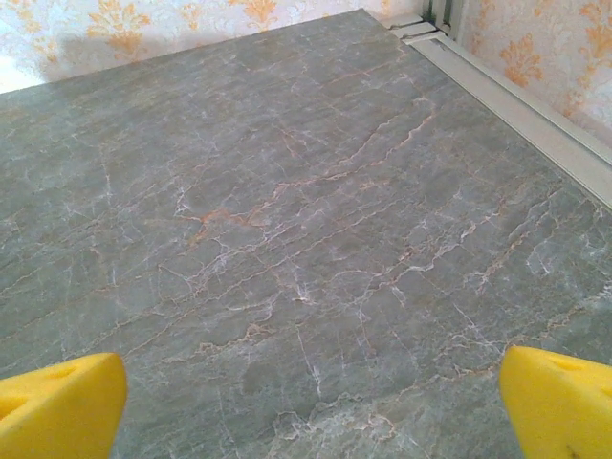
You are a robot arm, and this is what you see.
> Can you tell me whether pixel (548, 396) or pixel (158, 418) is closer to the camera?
Pixel (548, 396).
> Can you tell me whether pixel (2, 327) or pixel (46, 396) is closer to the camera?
Pixel (46, 396).
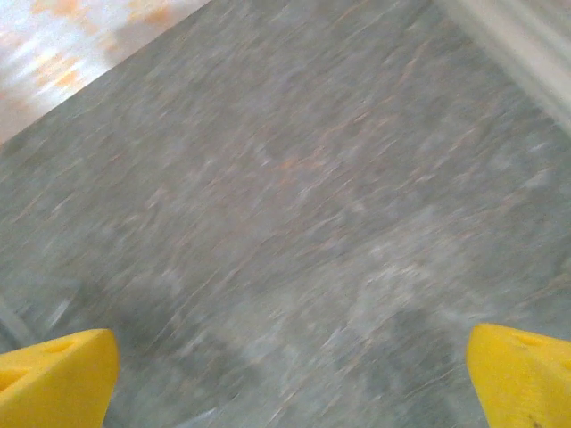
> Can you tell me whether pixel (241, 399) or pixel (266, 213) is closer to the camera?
Pixel (241, 399).
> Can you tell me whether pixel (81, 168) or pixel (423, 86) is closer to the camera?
Pixel (423, 86).
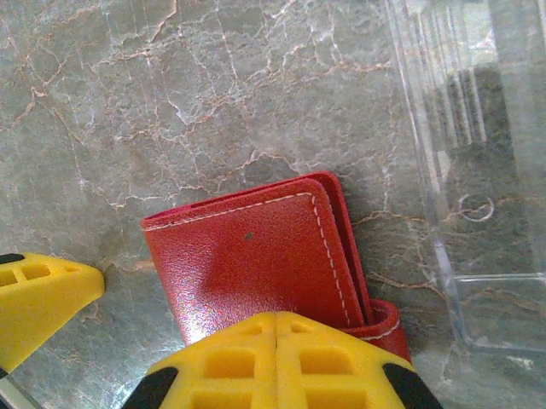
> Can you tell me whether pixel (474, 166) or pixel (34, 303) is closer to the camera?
Pixel (474, 166).
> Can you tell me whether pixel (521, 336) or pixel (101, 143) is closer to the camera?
Pixel (521, 336).
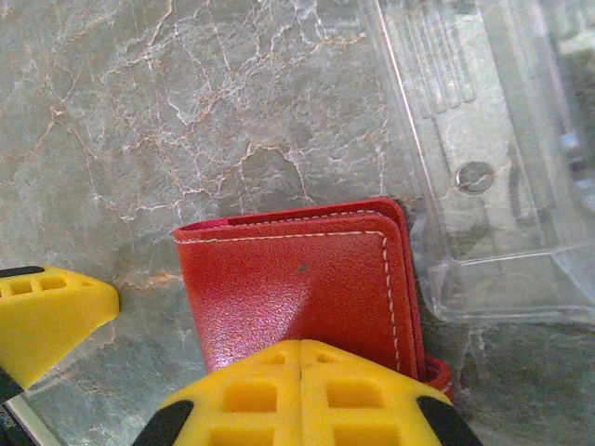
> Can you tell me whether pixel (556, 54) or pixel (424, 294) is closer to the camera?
Pixel (556, 54).
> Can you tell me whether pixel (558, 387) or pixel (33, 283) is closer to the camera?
Pixel (558, 387).
